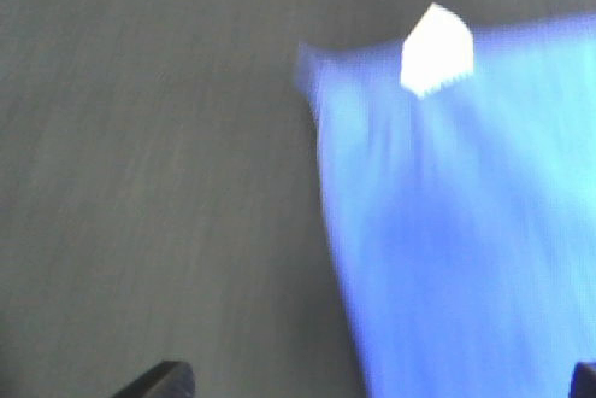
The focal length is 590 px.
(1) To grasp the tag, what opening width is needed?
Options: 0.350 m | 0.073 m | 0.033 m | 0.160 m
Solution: 0.033 m
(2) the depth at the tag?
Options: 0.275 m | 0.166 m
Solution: 0.275 m
